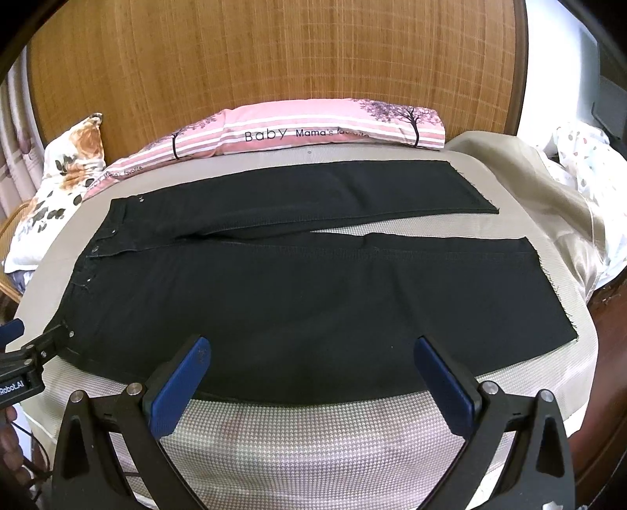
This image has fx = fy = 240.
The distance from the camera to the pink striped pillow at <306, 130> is 47 centimeters.
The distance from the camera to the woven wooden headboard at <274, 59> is 47 centimeters.
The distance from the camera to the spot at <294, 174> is 42 centimeters.
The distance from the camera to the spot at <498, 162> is 48 centimeters.
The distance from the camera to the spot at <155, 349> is 20 centimeters.
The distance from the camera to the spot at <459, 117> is 54 centimeters.
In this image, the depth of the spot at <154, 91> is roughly 48 centimeters.
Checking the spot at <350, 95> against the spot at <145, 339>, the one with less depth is the spot at <145, 339>.
